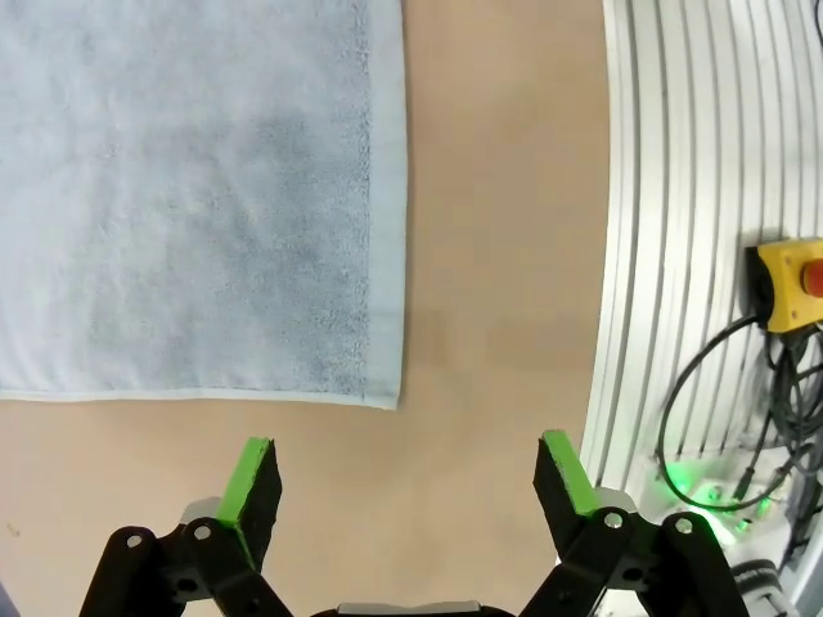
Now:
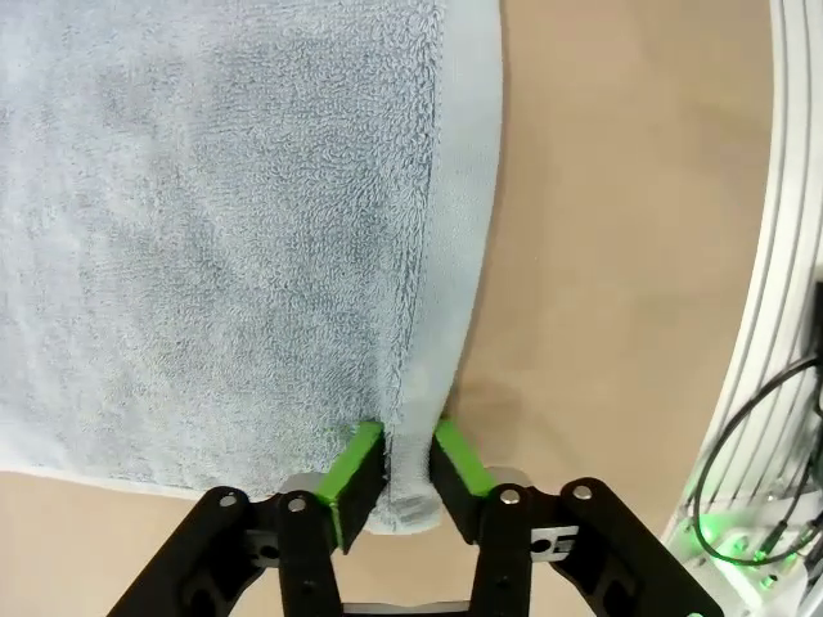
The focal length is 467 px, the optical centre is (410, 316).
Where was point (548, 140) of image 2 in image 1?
[433, 154]
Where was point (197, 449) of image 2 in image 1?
[236, 357]
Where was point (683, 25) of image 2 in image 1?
[520, 69]
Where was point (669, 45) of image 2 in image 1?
[510, 85]
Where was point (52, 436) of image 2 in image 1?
[133, 363]
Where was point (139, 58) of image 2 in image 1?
[203, 121]
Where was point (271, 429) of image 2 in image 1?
[283, 339]
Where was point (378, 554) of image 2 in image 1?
[354, 435]
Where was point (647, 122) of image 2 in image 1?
[496, 135]
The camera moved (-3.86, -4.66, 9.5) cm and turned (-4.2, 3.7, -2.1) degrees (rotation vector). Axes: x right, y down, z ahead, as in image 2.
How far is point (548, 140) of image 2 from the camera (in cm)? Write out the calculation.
In image 1: (433, 154)
Lens distortion: too large to triangulate
Estimated depth ~ 12.2 cm
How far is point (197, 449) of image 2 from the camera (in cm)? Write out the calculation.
In image 1: (236, 357)
Lens distortion: too large to triangulate
Estimated depth ~ 15.2 cm
